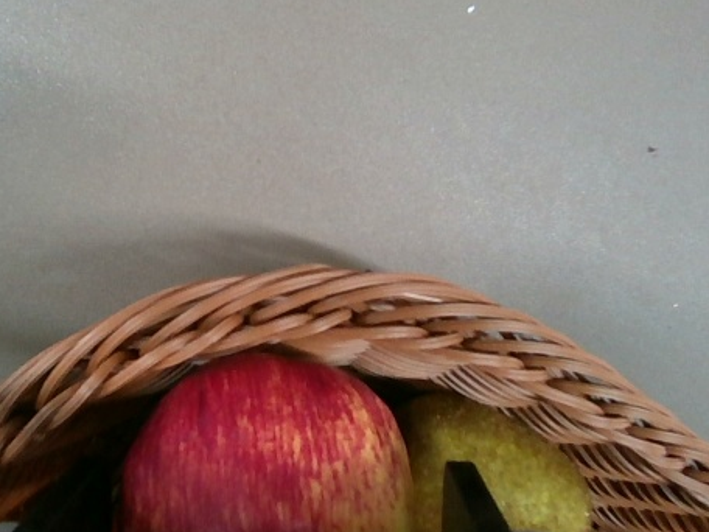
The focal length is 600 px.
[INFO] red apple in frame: yes
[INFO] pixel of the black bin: no black bin visible
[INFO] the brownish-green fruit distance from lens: 16.8 centimeters
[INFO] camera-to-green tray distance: no green tray visible
